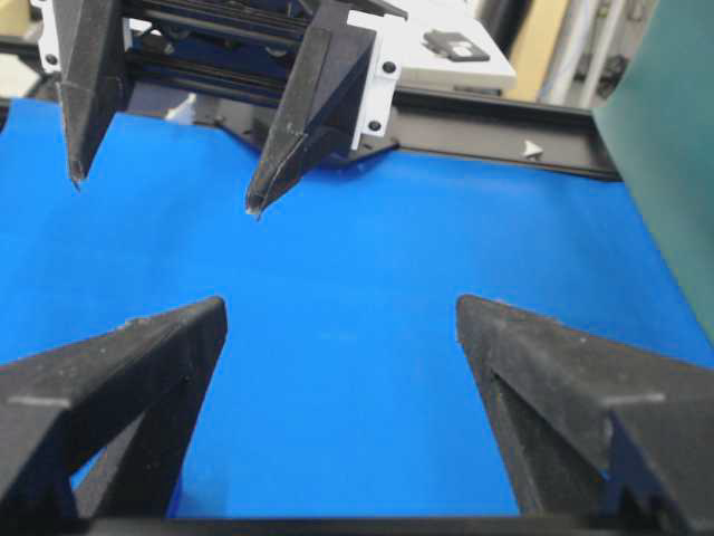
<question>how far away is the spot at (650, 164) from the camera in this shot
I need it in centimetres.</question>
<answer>Around 77 centimetres.</answer>
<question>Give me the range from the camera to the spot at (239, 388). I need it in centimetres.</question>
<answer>Around 51 centimetres.</answer>
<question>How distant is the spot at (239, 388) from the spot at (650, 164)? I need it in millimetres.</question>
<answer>Around 515 millimetres.</answer>
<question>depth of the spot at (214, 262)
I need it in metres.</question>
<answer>Around 0.61 metres.</answer>
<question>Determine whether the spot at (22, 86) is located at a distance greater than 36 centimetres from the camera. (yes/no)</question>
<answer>Yes.</answer>
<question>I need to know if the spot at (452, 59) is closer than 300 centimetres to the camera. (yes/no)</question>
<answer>Yes.</answer>
